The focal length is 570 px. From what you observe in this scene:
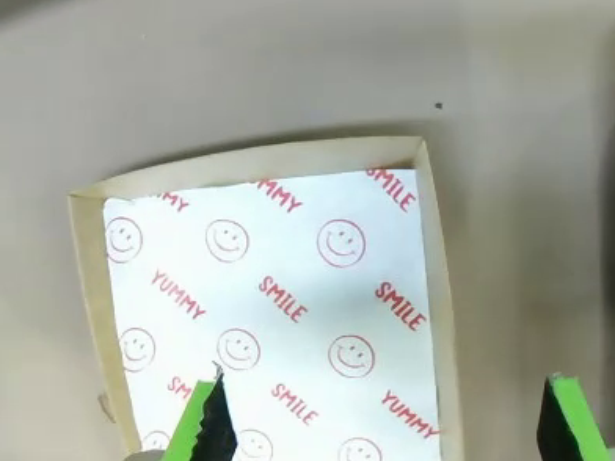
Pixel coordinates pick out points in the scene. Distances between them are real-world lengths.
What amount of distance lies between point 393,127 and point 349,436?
122mm

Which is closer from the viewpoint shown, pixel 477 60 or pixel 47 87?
pixel 477 60

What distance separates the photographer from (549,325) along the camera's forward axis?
190mm

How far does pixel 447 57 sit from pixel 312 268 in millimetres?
91

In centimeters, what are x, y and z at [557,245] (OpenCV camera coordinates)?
(8.7, 0.5, 18.5)

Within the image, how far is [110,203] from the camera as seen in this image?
0.745 ft

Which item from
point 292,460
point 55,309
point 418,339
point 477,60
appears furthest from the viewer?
point 55,309

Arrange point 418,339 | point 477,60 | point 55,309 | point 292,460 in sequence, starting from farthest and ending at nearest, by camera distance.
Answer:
point 55,309
point 292,460
point 418,339
point 477,60

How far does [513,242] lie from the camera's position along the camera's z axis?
0.621ft

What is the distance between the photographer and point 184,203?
220mm

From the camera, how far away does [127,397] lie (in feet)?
0.793

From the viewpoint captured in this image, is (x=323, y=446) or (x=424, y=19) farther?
(x=323, y=446)

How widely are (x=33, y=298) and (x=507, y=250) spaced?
0.707 feet

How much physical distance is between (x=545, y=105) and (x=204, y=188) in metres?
0.129

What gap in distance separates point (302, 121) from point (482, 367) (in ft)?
0.369

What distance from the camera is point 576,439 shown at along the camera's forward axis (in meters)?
0.099

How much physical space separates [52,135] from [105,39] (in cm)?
4.9

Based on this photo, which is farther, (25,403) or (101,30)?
(25,403)

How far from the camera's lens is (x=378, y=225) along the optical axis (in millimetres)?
201

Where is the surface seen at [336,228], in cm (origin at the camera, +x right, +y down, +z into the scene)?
(1.0, -0.1, 20.6)

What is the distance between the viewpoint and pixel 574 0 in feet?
0.556

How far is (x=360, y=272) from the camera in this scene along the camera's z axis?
206 mm

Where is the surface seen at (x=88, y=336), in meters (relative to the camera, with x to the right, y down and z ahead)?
(-0.102, 0.048, 0.248)
